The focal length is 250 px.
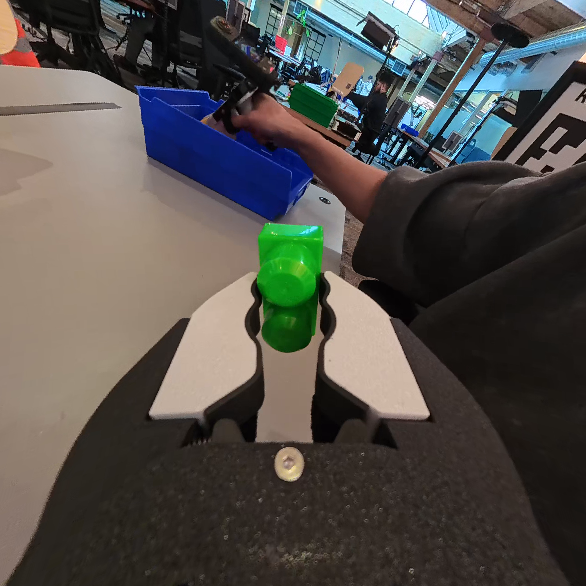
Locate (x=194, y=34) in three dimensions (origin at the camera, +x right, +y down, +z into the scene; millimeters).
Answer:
(-1073, -2821, 2688)

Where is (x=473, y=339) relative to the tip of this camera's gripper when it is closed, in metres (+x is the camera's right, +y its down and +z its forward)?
(0.217, 0.065, 0.151)

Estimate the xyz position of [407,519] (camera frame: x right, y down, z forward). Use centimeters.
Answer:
(2.0, 3.9, 4.2)

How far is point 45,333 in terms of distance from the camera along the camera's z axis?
0.658ft

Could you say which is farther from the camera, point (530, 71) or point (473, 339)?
point (530, 71)

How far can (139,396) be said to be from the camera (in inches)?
2.58

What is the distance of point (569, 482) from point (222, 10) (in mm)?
2771

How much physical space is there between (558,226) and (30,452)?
0.50 meters

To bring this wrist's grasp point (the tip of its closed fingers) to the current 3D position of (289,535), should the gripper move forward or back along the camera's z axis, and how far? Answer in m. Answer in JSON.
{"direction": "back", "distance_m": 0.103}

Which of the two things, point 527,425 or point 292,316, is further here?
point 527,425

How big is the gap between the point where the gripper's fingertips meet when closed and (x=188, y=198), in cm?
35.6

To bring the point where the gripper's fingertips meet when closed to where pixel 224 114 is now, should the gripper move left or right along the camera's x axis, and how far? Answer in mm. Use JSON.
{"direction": "left", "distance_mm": 129}

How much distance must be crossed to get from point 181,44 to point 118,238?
365.7 centimetres

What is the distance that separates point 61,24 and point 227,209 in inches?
119.54

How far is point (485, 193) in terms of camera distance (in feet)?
1.14

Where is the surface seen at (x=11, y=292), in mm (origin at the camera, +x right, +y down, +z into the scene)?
(-242, 0, 212)

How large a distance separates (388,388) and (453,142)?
6.22 meters

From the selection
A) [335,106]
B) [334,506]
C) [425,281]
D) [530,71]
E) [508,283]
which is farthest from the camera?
[530,71]

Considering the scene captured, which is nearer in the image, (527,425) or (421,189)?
(527,425)

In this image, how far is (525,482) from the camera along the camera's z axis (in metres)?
0.21

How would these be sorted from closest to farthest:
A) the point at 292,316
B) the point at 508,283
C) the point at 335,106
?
the point at 292,316, the point at 508,283, the point at 335,106

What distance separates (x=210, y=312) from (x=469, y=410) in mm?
87

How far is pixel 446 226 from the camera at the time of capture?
396 millimetres

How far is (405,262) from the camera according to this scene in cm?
46.1

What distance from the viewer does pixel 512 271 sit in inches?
10.95

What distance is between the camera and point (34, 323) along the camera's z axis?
202 millimetres

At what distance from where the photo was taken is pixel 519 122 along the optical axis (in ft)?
6.00
